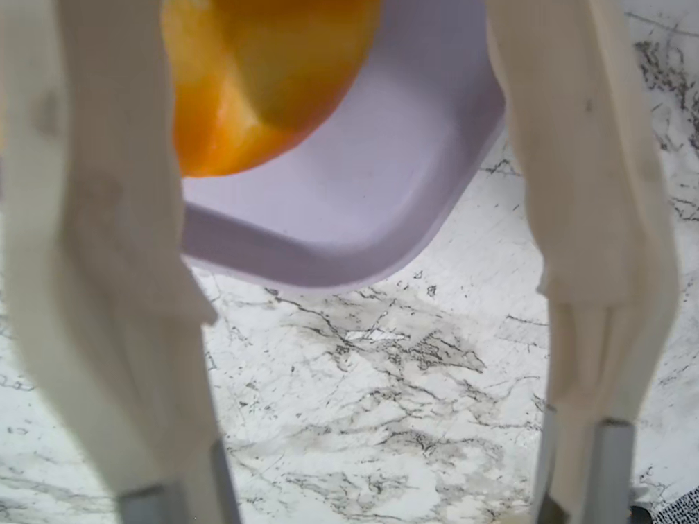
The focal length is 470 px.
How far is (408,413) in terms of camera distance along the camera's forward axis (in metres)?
0.205

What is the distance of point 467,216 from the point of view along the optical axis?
0.492 ft

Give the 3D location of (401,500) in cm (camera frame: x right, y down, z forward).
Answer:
(2.9, 12.3, 24.8)

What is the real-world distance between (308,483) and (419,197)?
150 mm

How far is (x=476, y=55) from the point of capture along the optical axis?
0.118 m

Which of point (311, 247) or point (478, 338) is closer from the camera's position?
point (311, 247)

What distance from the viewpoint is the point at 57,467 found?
0.610 feet

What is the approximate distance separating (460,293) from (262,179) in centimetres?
8.0

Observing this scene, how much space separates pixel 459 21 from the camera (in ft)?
0.372

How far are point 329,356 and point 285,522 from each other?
0.375 ft

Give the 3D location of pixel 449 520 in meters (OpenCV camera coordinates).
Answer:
(0.063, 0.151, 0.275)

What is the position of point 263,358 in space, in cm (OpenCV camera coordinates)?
(-2.9, 3.3, 17.1)

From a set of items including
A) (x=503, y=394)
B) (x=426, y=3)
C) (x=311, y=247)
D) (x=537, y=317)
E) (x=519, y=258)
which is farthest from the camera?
(x=503, y=394)

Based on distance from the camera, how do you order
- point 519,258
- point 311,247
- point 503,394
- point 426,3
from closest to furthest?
point 426,3
point 311,247
point 519,258
point 503,394

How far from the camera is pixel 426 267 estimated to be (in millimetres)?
159

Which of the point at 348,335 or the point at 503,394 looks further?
the point at 503,394

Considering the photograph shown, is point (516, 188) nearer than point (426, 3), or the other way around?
point (426, 3)

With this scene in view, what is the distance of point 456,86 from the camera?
12.2 centimetres

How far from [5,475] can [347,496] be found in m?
0.137

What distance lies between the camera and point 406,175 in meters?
0.135

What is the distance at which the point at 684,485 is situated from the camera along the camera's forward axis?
0.324 metres

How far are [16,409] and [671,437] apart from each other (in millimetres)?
341

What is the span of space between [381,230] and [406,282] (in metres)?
0.027
